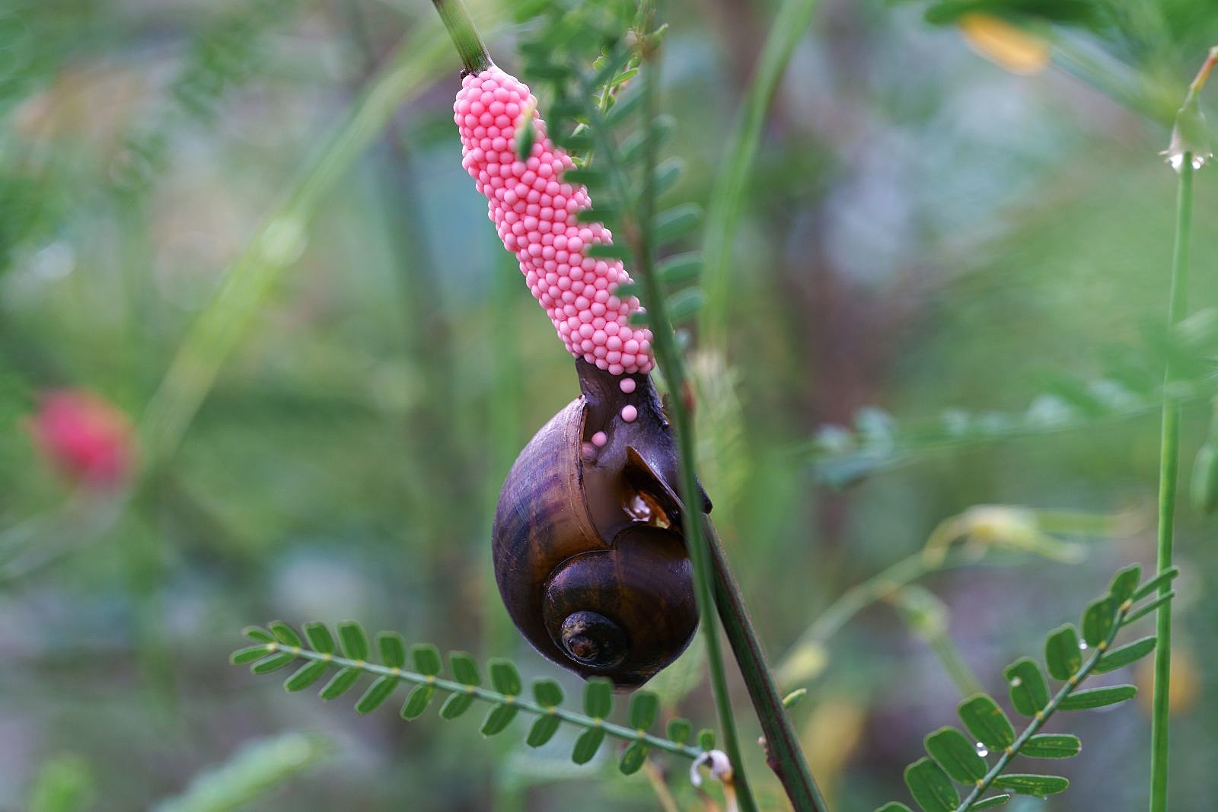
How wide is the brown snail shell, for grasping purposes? 3.7 cm
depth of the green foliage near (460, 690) 27.2 cm
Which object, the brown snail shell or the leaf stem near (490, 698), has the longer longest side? The leaf stem
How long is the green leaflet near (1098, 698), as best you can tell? 1.3 cm
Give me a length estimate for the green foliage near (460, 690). 8.2 cm
